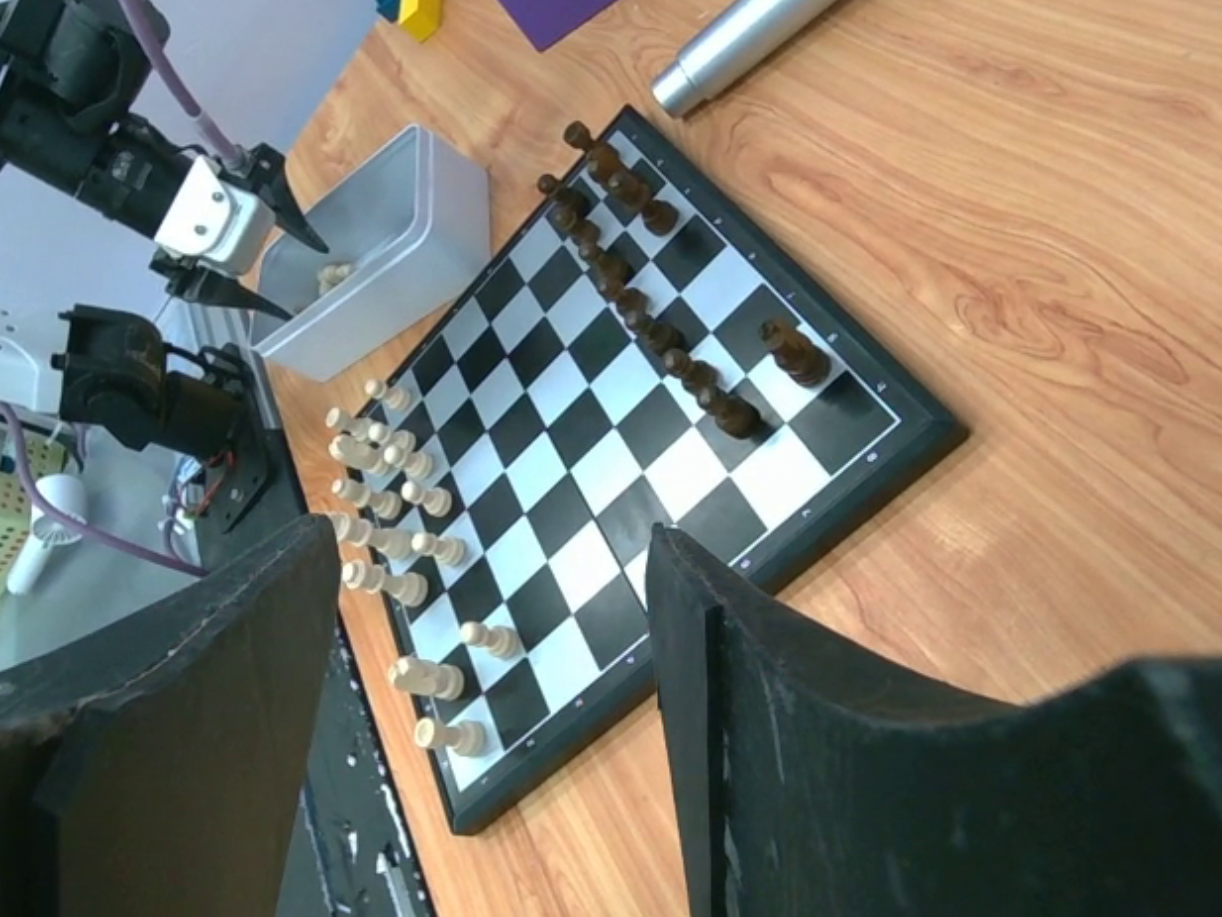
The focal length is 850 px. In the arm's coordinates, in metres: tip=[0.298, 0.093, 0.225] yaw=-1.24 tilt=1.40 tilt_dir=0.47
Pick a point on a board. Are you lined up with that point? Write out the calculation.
Board: at (642, 361)
Spot straight below the gripper: (901, 704)
Offset right in the picture ≈ -0.084 m
Offset up in the picture ≈ 0.167 m
Picture right, in the arm's axes = (cos(yaw), sin(yaw)) = (cos(-1.24), sin(-1.24)) = (0.325, -0.946)
Picture up, in the arm's axes = (-sin(yaw), cos(yaw)) = (0.946, 0.325)
Move = offset right · picture right + offset up · picture up = -0.084 · (0.325, -0.946) + 0.167 · (0.946, 0.325) = (0.131, 0.134) m
Goal = tip + move = (0.298, 0.093) + (0.131, 0.134) = (0.429, 0.227) m
Length of the move = √(0.131² + 0.134²) = 0.187 m
Lined up (within 0.02 m)? 0.187 ≥ 0.02, so no
